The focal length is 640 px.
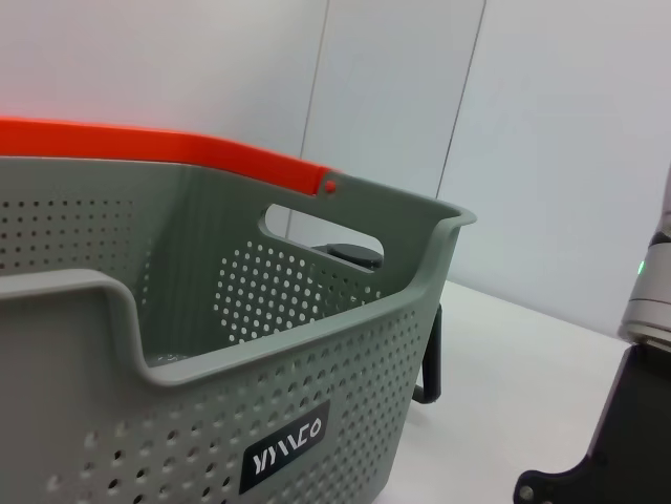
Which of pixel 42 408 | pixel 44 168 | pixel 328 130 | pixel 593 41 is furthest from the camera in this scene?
pixel 593 41

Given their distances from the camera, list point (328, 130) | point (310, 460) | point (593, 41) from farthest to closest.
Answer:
point (593, 41) → point (328, 130) → point (310, 460)

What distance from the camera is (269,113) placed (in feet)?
1.96

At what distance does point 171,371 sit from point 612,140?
0.80m

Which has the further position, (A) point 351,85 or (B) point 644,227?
(B) point 644,227

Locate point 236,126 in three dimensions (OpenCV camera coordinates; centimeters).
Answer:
(-8.1, -11.5, 56.5)

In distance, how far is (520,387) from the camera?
2.081 feet

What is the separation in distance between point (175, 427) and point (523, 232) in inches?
31.18

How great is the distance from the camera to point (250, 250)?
50.7 cm

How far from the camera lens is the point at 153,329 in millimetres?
523

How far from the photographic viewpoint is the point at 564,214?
892 millimetres

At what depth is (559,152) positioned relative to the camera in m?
0.88

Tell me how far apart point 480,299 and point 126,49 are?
61.3 cm

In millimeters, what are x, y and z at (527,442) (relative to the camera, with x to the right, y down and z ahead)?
(165, 154, 532)

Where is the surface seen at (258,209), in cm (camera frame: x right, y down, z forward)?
(-5.5, -3.7, 49.9)

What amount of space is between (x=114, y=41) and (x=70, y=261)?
156mm

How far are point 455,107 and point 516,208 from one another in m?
0.17

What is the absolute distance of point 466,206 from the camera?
965 mm

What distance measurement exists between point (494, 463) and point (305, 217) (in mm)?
331

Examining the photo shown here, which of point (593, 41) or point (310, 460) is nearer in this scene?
point (310, 460)

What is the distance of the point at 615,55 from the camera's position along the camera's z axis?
83.0 cm

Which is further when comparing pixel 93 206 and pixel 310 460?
pixel 93 206

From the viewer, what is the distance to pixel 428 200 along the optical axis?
1.378 feet
